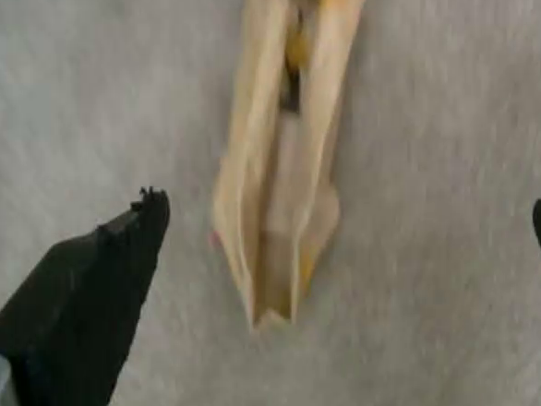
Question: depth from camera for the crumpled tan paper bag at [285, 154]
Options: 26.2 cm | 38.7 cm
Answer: 26.2 cm

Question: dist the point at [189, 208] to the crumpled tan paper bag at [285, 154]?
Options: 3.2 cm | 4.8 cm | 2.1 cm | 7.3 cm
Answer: 7.3 cm

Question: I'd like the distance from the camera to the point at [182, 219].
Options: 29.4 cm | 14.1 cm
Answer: 29.4 cm

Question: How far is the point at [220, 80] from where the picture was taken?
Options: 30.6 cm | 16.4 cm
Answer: 30.6 cm

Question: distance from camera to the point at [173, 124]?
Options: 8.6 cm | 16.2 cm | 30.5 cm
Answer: 30.5 cm

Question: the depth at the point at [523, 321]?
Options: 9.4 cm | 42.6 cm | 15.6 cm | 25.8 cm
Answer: 25.8 cm

